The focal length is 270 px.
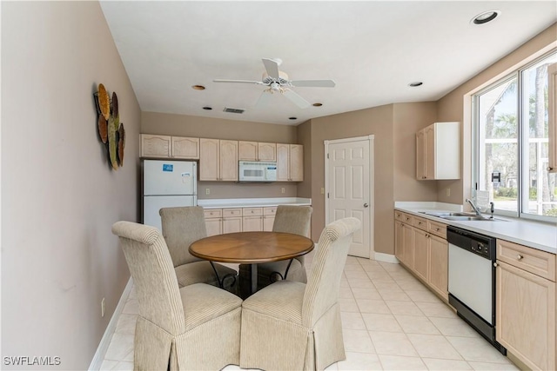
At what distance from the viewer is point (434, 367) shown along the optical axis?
1.80 metres

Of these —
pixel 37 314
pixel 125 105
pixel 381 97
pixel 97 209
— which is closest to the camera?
pixel 37 314

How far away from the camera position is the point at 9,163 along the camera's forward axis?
2.93 feet

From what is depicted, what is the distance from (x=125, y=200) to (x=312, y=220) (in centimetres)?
310

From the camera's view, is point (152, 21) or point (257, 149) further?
point (257, 149)

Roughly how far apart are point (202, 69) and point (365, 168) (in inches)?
113

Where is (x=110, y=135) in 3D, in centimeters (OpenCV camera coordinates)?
(-131, -39, 209)

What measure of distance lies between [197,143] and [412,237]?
11.9ft

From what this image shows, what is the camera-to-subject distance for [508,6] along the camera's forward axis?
1.90 m

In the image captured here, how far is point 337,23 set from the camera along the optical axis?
6.84ft

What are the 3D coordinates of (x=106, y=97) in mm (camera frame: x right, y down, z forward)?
(-1235, -632, 1920)

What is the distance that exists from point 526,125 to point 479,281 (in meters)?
1.65

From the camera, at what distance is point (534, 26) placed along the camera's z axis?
2.13 m

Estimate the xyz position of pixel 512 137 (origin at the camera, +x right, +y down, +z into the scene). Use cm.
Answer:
(245, -50, 280)

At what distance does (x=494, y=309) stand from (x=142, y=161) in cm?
480

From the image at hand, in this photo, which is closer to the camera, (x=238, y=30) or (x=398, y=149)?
(x=238, y=30)

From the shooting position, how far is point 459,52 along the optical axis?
253 cm

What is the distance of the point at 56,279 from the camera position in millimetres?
1224

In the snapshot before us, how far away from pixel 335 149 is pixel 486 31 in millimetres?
2687

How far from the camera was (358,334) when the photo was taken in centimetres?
218

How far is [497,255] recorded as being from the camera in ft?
6.30

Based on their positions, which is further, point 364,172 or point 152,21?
point 364,172

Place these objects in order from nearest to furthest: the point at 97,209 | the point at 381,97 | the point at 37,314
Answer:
the point at 37,314, the point at 97,209, the point at 381,97
